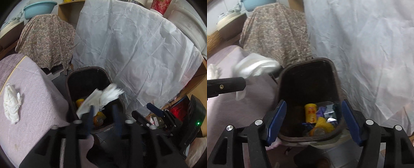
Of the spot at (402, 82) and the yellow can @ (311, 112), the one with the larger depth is the yellow can @ (311, 112).
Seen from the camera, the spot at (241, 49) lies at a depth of 30 cm.
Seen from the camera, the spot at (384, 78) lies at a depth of 19 cm.
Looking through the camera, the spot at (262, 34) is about 68 cm away.
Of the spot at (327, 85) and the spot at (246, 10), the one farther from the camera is the spot at (246, 10).
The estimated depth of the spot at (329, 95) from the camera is 56 cm.
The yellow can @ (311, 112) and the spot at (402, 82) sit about 45 cm from each other.
